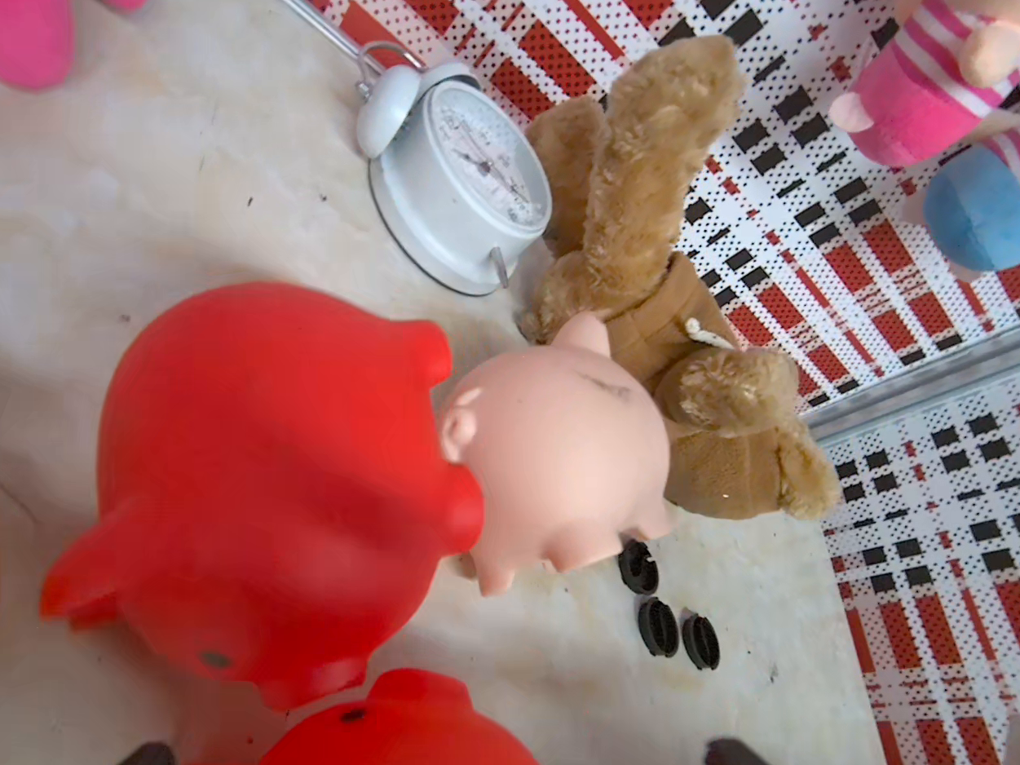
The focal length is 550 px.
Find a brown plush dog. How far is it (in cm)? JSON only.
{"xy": [621, 161], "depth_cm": 30.1}
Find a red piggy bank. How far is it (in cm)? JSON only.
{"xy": [284, 503], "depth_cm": 13.1}
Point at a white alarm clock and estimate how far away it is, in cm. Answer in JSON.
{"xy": [458, 184], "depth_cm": 31.0}
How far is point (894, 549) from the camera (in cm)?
64.9
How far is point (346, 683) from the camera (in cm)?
15.6
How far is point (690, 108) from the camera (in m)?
0.281
